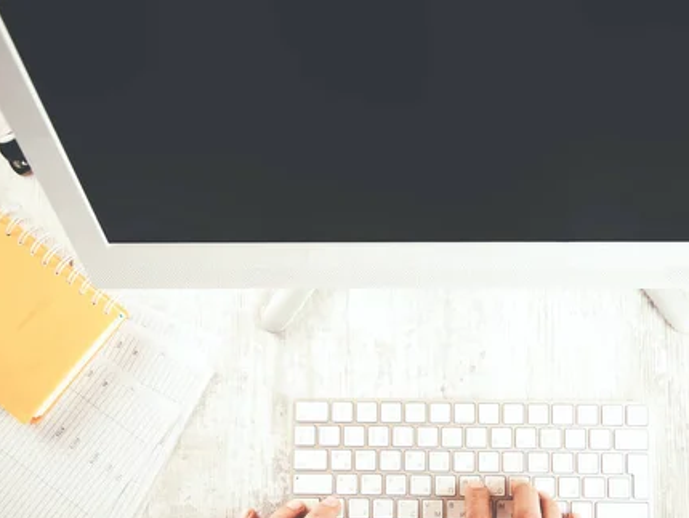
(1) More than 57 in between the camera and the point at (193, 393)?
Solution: no
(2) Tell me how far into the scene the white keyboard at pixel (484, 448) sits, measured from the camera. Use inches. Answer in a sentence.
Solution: From where the picture was taken, the white keyboard at pixel (484, 448) is about 32.2 in away.
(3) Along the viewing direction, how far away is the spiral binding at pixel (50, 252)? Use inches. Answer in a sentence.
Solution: The camera sees the spiral binding at pixel (50, 252) at a depth of 32.6 in.
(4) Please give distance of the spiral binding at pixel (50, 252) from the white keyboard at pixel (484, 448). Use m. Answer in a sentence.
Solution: distance from the spiral binding at pixel (50, 252) to the white keyboard at pixel (484, 448) is roughly 0.378 m
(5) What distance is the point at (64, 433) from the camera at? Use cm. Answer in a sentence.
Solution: The point at (64, 433) appears at a camera distance of 82.4 cm.
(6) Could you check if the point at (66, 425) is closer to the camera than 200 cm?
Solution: yes
